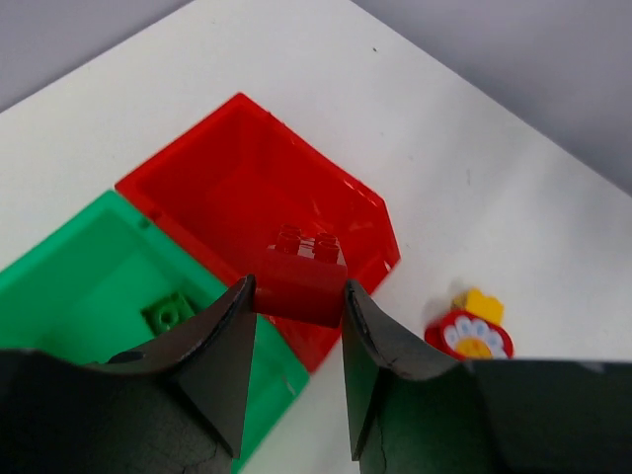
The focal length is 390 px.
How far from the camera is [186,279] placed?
0.815 ft

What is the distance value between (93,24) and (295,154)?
0.792 feet

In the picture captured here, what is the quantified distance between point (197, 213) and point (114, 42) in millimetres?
211

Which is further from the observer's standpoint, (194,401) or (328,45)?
(328,45)

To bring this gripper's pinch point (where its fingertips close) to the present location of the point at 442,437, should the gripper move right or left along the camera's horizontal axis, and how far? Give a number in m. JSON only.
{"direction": "right", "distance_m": 0.020}

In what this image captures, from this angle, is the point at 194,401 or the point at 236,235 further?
the point at 236,235

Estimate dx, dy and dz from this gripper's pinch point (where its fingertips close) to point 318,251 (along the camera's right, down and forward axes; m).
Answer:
(0.007, -0.013, 0.003)

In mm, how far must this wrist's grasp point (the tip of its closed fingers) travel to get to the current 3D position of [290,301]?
13

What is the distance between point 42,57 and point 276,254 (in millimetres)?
339

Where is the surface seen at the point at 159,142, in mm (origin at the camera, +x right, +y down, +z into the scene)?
(-144, -90, 357)

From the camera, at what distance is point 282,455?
276 mm

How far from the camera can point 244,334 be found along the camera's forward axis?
117 mm

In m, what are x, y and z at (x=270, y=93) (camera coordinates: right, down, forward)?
(-0.047, -0.153, 0.403)

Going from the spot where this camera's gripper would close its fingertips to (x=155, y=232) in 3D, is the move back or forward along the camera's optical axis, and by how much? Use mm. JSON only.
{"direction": "forward", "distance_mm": 93}

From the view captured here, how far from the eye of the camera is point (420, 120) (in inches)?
16.73

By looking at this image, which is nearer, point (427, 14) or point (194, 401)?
point (194, 401)

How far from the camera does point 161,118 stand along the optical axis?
368 mm

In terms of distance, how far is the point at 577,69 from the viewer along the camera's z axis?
1.376 ft

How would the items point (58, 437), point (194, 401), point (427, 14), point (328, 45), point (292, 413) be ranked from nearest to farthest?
point (58, 437) → point (194, 401) → point (292, 413) → point (328, 45) → point (427, 14)

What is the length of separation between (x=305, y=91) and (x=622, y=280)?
38.1 centimetres

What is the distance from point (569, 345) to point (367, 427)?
0.357 m

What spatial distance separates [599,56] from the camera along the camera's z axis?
0.399 meters

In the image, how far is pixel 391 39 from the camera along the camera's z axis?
0.469 meters

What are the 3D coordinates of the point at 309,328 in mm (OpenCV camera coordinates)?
(-4, 61, 267)

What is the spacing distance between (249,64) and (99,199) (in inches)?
9.63

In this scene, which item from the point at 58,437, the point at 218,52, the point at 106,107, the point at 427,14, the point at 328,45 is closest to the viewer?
the point at 58,437

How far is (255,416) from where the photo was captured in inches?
9.57
